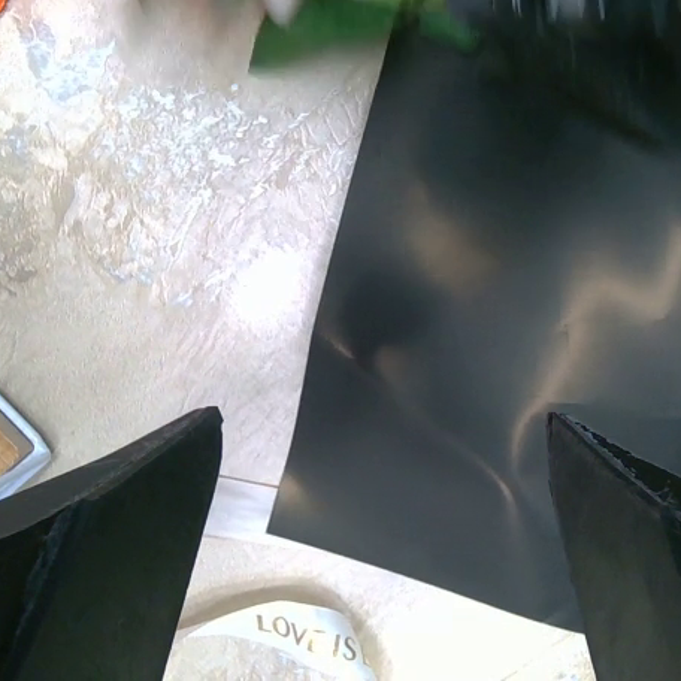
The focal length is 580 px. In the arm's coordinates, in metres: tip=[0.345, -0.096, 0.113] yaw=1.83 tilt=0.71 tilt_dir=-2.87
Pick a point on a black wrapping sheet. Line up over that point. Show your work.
Black wrapping sheet: at (532, 263)
Going straight down, the gripper lands at: (393, 355)
Offset right in the picture ≈ 0.058 m
Offset up in the picture ≈ 0.038 m
Picture right, in the arm's axes = (cos(yaw), sin(yaw)) = (cos(1.83), sin(1.83)) = (-0.256, 0.967)
Picture up, in the arm's axes = (-sin(yaw), cos(yaw)) = (-0.967, -0.256)
Move = offset right × picture right + offset up × picture up = 0.058 × (-0.256, 0.967) + 0.038 × (-0.967, -0.256) = (-0.052, 0.046) m
New position = tip + move = (0.345, -0.096) + (-0.052, 0.046) = (0.293, -0.050) m
Distance to move = √((-0.052)² + 0.046²) = 0.069 m
Lined up before the move (within 0.02 m)? 0.069 ≥ 0.02, so no
